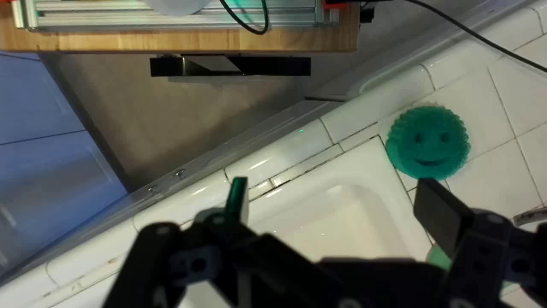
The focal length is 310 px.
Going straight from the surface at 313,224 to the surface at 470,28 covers 451 millimeters.
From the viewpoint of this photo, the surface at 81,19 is 502 millimeters away.
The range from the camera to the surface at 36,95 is 1113 millimeters.
